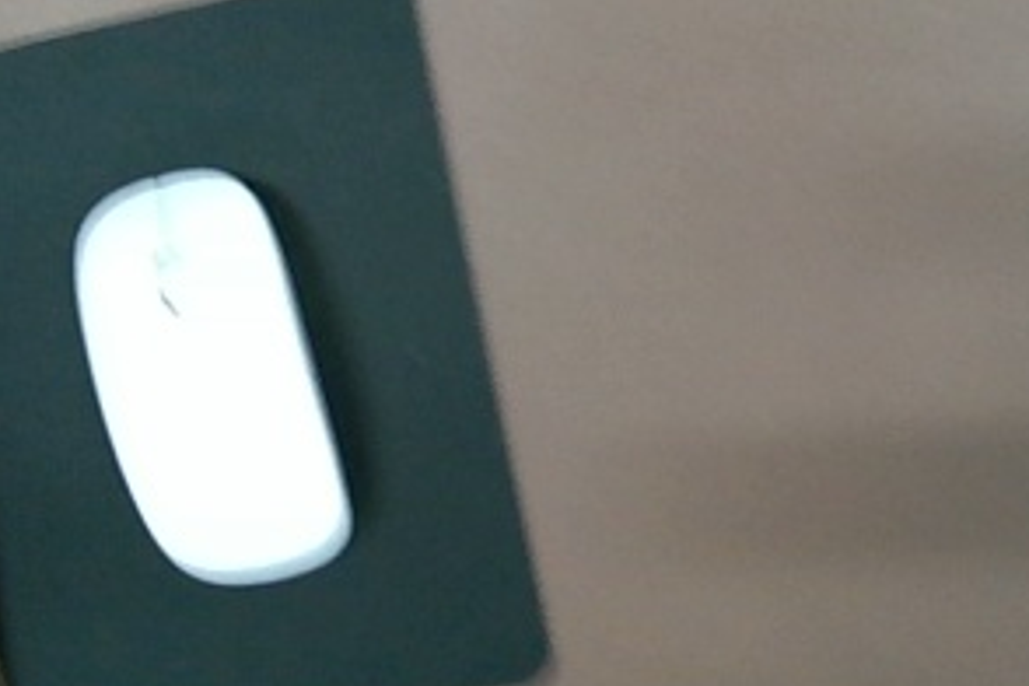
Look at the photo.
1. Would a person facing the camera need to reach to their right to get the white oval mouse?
Yes
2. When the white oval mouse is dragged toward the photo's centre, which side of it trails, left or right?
Left
